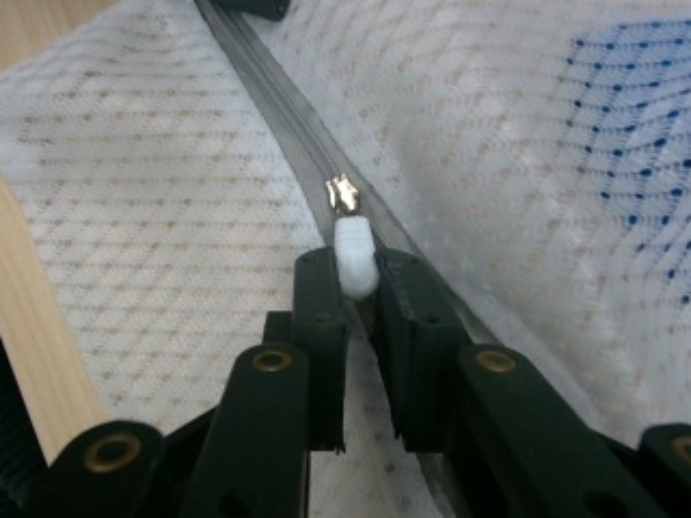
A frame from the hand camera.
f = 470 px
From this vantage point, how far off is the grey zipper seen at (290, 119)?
The distance from the camera to the grey zipper seen at (290, 119) is 4.9 inches.

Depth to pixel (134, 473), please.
Along the camera's viewing axis, pixel (134, 473) is 2.0 inches out.

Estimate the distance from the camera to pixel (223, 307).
The depth at pixel (223, 307) is 4.7 inches.

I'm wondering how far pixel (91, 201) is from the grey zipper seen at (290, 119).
The straight-line distance between the grey zipper seen at (290, 119) and pixel (91, 201) is 2.3 inches.

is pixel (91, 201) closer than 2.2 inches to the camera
Nope

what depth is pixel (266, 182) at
In this image, the depth of pixel (266, 182) is roughly 4.8 inches.

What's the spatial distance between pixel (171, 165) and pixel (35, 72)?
The real-world distance between pixel (171, 165) and pixel (35, 72) is approximately 2.0 inches.

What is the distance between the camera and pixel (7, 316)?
Judging by eye, pixel (7, 316) is 4.8 inches from the camera.

